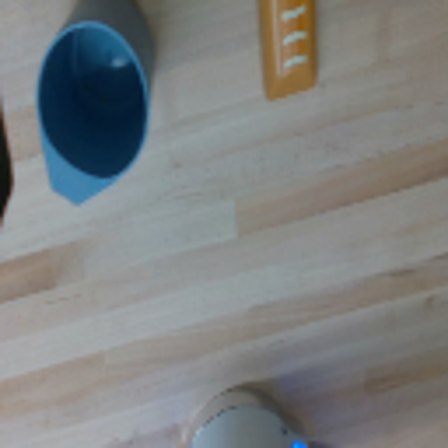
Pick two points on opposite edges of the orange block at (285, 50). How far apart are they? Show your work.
True size ~ 4.8 cm
Endpoints: (264, 50), (316, 50)
Size in pixels = 316 - 264 = 52 px
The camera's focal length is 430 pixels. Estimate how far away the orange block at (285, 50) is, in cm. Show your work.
Depth = focal length * true size / size in pixels = 430 * 4.8 / 52 = 39.7 cm
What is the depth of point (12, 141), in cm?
40.6
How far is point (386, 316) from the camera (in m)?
0.526
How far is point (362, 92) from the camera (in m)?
0.428
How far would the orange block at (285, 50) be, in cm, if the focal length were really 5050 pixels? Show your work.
Depth = focal length * true size / size in pixels = 5050 * 4.8 / 52 = 466.2 cm
